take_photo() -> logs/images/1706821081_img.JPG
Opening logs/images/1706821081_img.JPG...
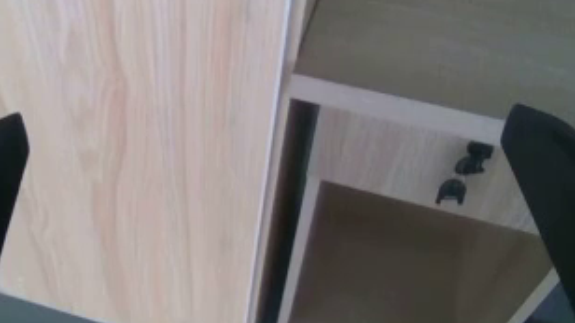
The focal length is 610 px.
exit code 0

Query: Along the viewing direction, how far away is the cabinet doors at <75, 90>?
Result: 57.9 cm.
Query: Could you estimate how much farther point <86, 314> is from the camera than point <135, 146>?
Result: 31.7 cm.
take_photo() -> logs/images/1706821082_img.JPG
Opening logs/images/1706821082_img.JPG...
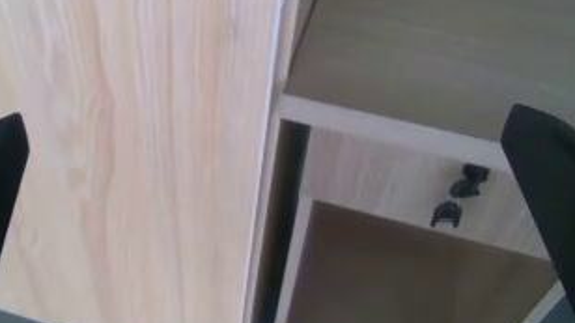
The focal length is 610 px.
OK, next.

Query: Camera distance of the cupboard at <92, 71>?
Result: 52.3 cm.
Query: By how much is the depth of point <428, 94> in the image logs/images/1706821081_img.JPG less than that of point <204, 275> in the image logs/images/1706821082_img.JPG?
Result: 20.7 cm.
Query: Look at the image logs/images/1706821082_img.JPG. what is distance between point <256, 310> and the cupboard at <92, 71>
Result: 43.4 cm.
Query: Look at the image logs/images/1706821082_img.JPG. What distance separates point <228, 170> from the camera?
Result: 58.4 cm.
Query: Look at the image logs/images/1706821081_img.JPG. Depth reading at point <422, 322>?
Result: 99.7 cm.
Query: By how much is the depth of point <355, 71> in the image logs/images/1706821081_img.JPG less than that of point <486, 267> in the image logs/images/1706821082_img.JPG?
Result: 37.4 cm.
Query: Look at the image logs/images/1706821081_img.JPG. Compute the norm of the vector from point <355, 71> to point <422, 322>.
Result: 59.2 cm.
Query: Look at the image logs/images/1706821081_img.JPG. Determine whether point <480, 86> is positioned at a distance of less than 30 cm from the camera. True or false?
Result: False.
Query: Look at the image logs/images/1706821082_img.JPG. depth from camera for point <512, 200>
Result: 55.0 cm.
